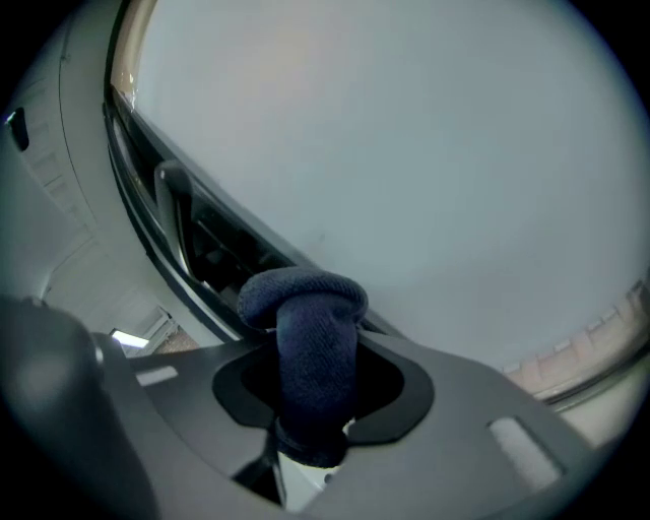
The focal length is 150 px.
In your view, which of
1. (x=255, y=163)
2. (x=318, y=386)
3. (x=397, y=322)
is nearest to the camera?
(x=318, y=386)

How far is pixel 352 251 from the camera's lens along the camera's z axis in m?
0.111

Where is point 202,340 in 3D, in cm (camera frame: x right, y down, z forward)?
(-182.3, 127.1, 174.8)

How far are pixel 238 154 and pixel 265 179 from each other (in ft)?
0.117

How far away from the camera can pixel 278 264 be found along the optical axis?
12.6 cm

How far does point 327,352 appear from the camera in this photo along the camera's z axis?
6.3 cm

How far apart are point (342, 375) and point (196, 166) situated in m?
0.215

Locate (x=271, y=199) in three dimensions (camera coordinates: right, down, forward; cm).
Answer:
(-4.1, -4.4, 11.1)

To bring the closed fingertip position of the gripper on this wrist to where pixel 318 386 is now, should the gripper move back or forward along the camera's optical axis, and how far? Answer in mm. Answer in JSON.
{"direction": "back", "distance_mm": 47}

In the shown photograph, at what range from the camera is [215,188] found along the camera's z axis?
0.121 m

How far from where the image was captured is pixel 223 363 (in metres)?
0.054

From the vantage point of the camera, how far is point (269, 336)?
3.26 inches

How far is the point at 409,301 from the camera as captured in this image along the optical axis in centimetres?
11.5

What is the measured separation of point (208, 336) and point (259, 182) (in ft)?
8.892

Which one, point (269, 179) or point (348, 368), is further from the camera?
point (269, 179)

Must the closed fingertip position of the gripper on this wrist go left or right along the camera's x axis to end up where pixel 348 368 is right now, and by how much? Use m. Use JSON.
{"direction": "right", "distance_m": 0.019}

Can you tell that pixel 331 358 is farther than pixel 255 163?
No

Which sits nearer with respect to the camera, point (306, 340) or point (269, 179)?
point (306, 340)

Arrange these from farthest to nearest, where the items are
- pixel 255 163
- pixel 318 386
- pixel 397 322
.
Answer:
pixel 397 322, pixel 255 163, pixel 318 386

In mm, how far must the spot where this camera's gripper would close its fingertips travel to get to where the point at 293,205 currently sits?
92

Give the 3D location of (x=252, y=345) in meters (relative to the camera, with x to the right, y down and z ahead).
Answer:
(-0.040, 0.050, 0.073)

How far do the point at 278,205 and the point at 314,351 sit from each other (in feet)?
0.329

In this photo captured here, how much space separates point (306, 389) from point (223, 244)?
0.475 ft

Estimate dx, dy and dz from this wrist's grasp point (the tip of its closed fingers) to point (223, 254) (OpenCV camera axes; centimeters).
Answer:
(-9.8, -5.4, 3.6)

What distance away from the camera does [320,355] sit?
0.062 meters

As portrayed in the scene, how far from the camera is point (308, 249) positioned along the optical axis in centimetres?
12.1
